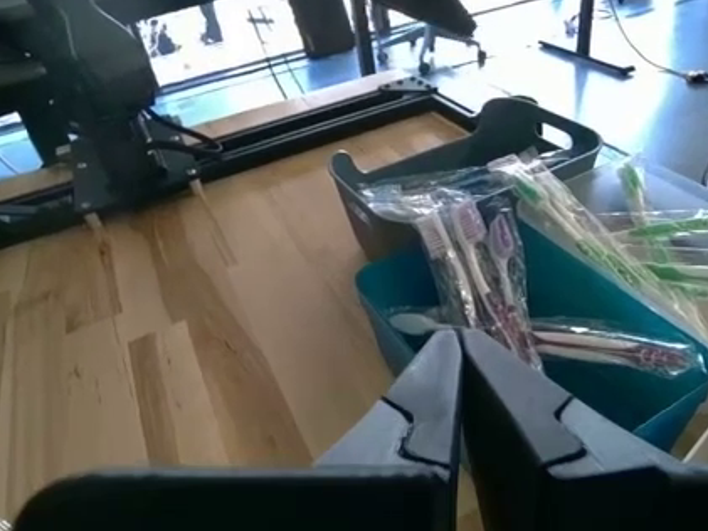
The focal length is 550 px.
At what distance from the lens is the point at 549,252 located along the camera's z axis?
0.344 metres

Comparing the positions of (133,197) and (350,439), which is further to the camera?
(133,197)

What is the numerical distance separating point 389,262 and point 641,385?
16.8 centimetres

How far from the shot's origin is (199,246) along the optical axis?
1.740 feet

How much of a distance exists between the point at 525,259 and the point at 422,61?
10.630 feet

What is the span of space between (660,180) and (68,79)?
526 mm

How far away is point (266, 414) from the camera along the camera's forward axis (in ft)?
1.178

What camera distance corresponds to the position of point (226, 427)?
0.356 meters

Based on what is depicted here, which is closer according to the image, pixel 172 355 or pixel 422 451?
pixel 422 451

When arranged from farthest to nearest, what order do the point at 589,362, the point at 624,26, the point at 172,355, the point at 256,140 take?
1. the point at 624,26
2. the point at 256,140
3. the point at 172,355
4. the point at 589,362

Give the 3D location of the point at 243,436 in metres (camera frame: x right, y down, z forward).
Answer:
(-0.068, 0.106, 0.349)

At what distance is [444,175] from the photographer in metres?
0.475

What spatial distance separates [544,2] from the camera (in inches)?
153.99

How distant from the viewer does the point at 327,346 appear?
398 mm

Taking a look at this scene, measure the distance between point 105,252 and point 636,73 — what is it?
3071 mm

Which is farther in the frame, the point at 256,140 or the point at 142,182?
the point at 256,140

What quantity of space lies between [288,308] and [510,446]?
0.375 metres

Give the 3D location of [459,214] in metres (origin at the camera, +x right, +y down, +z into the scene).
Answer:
(0.068, -0.033, 0.342)

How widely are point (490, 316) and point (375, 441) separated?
0.264 metres

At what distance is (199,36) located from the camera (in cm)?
359.4

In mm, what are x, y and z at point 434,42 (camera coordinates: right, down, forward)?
(532, -1458, 3490)

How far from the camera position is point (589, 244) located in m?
0.338

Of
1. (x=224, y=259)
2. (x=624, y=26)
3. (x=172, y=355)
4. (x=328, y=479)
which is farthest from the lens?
(x=624, y=26)
